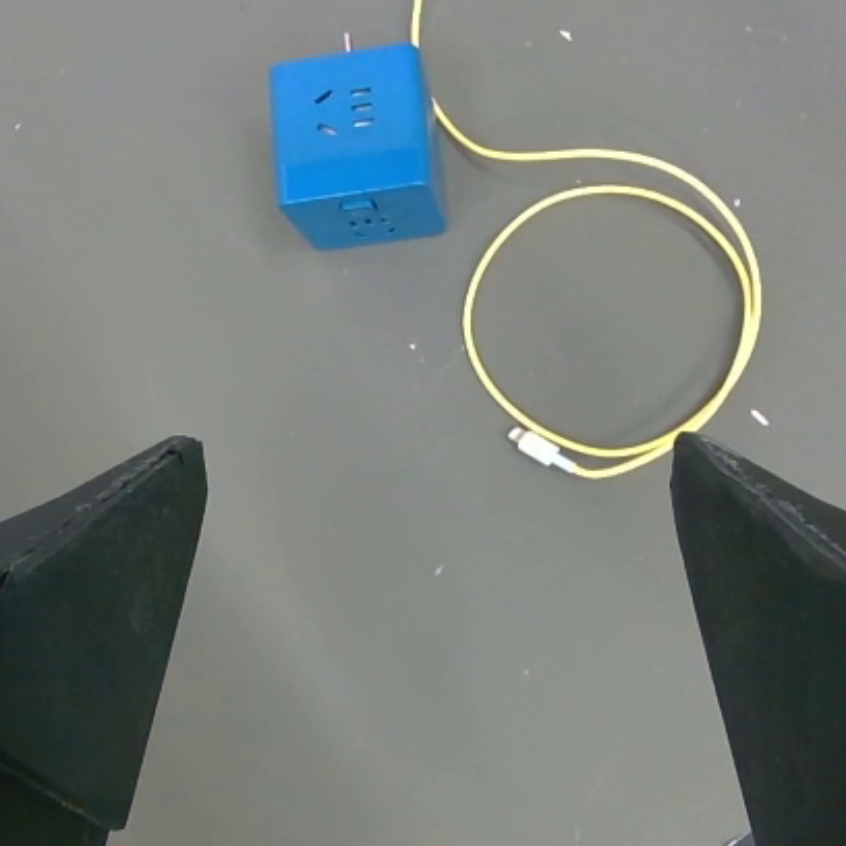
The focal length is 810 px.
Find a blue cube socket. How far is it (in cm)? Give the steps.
Pixel: (351, 110)
Endpoints: (341, 52), (369, 243)
Span in pixels = sqrt((369 - 341)^2 + (243 - 52)^2) = 193 px
Actual span: about 7.7 cm
Depth = focal length * actual span / span in pixels = 810 * 7.7 / 193 = 32.3 cm
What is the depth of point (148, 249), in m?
0.371
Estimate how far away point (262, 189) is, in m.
0.368
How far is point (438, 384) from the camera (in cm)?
34.1
